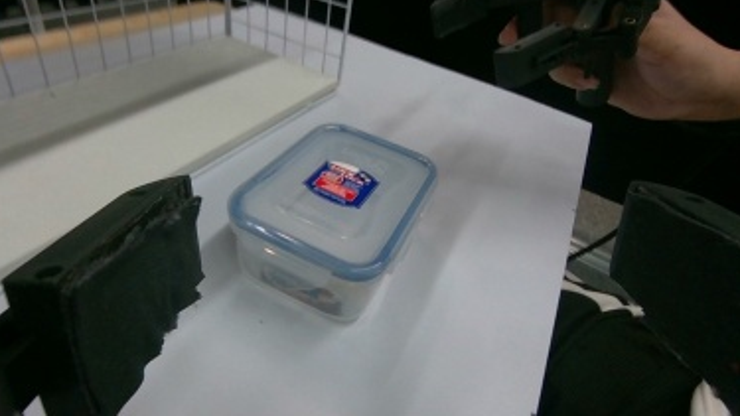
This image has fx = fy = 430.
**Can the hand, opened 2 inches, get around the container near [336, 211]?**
nope

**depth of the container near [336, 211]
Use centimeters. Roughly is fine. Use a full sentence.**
From where the picture was taken, the container near [336, 211] is about 23 centimeters away.

